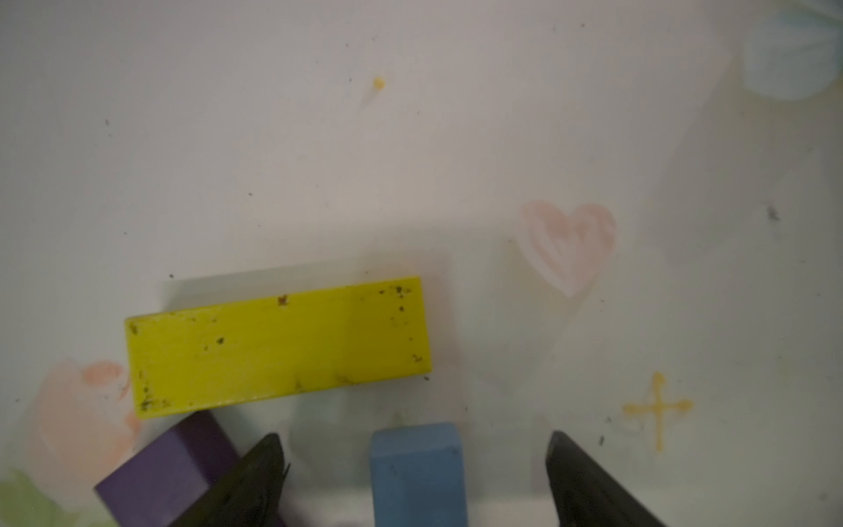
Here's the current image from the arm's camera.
Question: how long the yellow block at pixel (238, 352) in real life
1. 87mm 2. 54mm
Answer: 1

